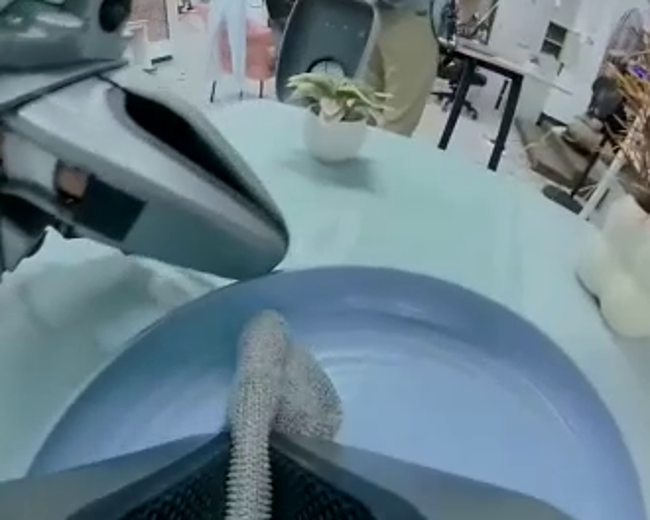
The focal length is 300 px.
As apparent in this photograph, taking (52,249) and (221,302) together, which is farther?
(52,249)

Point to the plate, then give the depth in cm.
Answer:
(489,383), 13.6 cm

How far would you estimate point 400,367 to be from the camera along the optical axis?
0.453ft

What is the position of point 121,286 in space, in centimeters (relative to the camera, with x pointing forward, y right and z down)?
(14.2, -11.4, 1.4)

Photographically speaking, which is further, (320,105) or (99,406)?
(320,105)

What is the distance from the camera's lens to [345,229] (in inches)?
8.53

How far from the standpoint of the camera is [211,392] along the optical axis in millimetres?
109

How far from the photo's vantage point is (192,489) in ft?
0.20

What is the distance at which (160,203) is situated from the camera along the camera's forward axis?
7.5 centimetres

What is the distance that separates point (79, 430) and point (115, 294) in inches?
3.34

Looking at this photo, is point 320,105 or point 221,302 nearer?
point 221,302

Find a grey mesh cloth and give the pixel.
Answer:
(264, 396)

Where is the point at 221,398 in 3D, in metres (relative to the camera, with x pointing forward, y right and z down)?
(0.110, -0.041, 0.058)

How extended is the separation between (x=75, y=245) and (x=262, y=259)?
15.1 centimetres

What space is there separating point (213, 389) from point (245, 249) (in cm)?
6.2

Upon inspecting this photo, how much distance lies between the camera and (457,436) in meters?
0.12

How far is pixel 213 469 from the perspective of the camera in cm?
7.2

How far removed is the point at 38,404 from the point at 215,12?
9.941ft

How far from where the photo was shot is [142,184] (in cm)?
7.0
